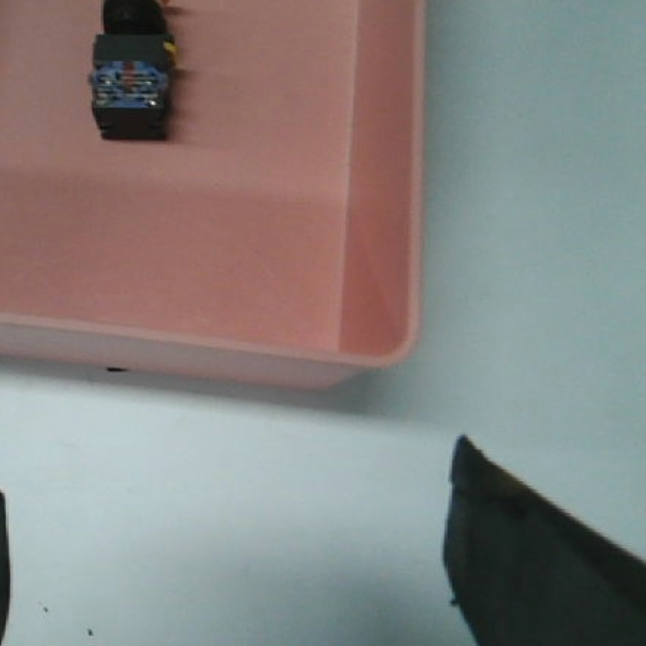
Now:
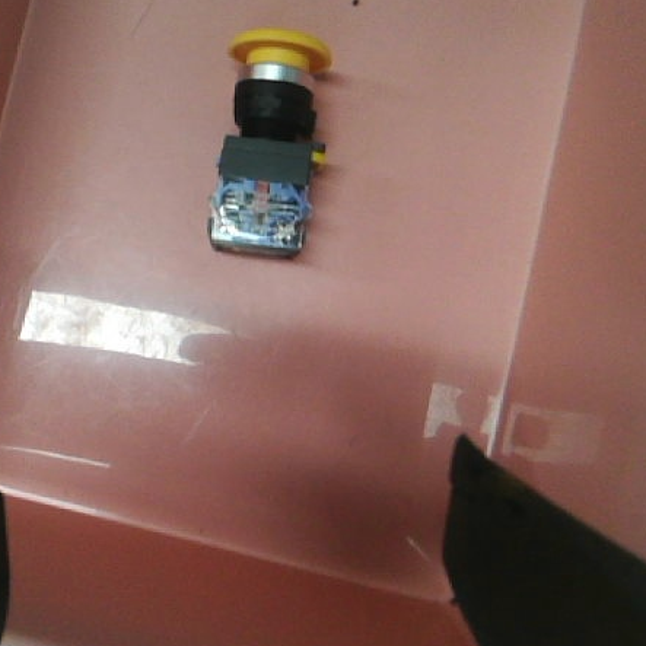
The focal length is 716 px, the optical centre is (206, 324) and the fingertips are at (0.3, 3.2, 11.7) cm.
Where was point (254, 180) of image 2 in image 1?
[121, 61]
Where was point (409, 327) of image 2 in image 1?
[265, 179]
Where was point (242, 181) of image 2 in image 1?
[112, 64]
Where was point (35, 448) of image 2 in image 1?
out of view
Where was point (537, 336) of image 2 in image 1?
[363, 177]
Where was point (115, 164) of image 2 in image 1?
[18, 86]
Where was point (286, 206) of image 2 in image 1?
[148, 78]
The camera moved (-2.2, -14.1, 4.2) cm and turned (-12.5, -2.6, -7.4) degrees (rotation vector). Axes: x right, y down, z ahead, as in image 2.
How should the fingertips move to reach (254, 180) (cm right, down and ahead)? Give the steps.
Match in image 1: (121, 61)
Lens distortion: small
With the camera's turn undone = (121, 61) rotated by (12.5, 2.6, 7.4) degrees = (195, -141)
Shift in y = -141 - 180 = -321 px
Pixels from centre = -141 - 324 = -465 px
Depth = (focal length * move down - pixels from centre * move ahead) / shift = (716 * (-14.1) - (-465) * 4.2) / (-321) = (-10095.6 - (-1953)) / (-321) = -8142.6 / (-321) = 25.4 cm
Right of the camera = (x - centre x) * depth / focal length = (254 - 206) * 25.4 / 716 = 1.7 cm
Down from the camera = (y - centre y) * depth / focal length = (180 - 324) * 25.4 / 716 = -5.1 cm
From the fingertips = (right, down, depth) - fingertips = (1.7, -5.1, 25.4) - (0.3, 3.2, 11.7) = (1.4, -8.3, 13.7) cm
Between the fingers? no
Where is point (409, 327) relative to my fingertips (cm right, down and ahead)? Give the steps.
Match in image 1: (265, 179)
Lens distortion: small
With the camera's turn undone = (265, 179) rotated by (12.5, 2.6, 7.4) degrees = (334, 17)
Shift in y = 17 - 327 = -310 px
Pixels from centre = 17 - 324 = -307 px
Depth = (focal length * move down - pixels from centre * move ahead) / shift = (716 * (-14.1) - (-307) * 4.2) / (-310) = (-10095.6 - (-1289.4)) / (-310) = -8806.2 / (-310) = 28.4 cm
Right of the camera = (x - centre x) * depth / focal length = (409 - 206) * 28.4 / 716 = 8.1 cm
Down from the camera = (y - centre y) * depth / focal length = (327 - 324) * 28.4 / 716 = 0.1 cm
From the fingertips = (right, down, depth) - fingertips = (8.1, 0.1, 28.4) - (0.3, 3.2, 11.7) = (7.8, -3.1, 16.7) cm
Between the fingers? no
